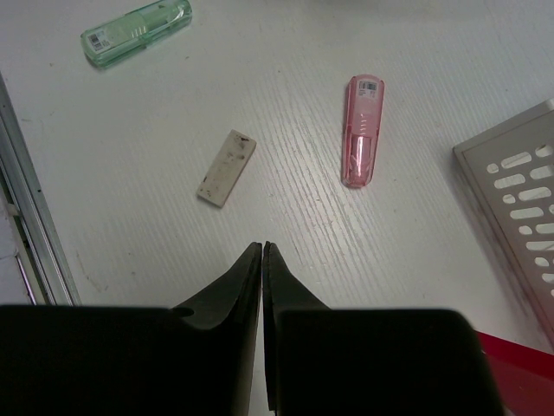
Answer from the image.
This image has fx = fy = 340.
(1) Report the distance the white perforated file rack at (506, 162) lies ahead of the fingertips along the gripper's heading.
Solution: 4in.
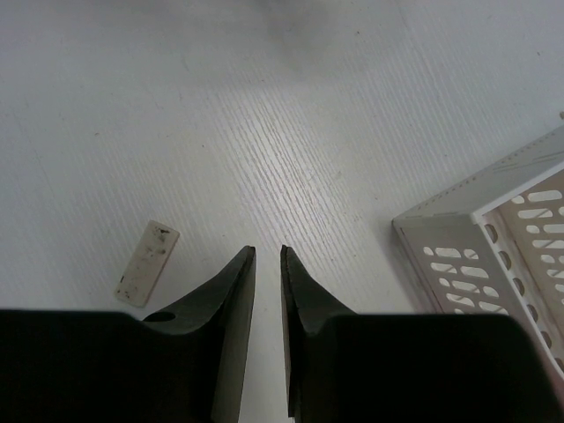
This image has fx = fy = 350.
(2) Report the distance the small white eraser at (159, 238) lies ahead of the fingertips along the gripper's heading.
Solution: 2in.
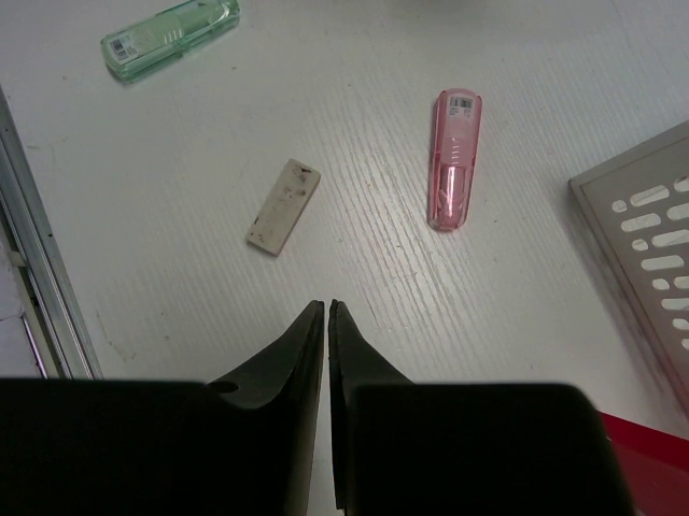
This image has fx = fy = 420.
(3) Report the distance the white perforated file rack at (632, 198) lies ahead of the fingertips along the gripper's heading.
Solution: 3in.
